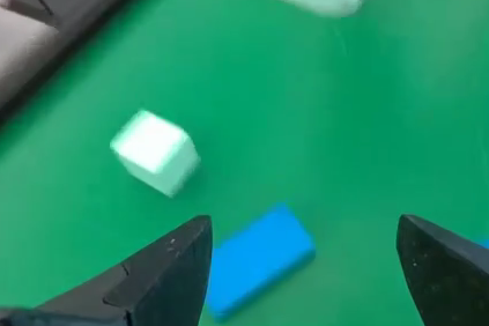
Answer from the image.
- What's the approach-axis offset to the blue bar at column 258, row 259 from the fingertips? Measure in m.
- about 0.063 meters
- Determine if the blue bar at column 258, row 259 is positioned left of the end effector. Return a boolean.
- true
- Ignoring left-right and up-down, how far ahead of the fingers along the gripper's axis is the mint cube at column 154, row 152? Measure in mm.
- about 93 millimeters
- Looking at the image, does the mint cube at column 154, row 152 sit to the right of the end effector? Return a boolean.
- false
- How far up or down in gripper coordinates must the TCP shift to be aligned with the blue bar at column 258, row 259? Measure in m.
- down: 0.048 meters
